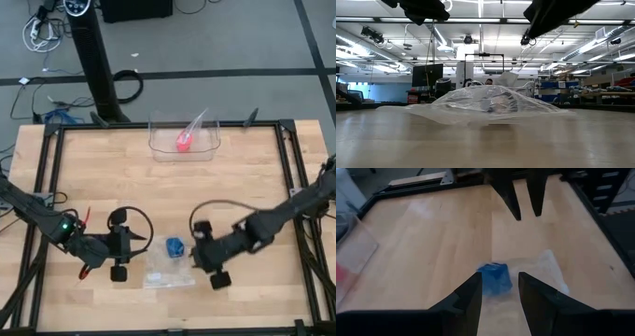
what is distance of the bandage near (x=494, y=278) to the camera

approx. 24.8 cm

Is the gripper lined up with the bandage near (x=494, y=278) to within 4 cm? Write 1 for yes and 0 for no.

0

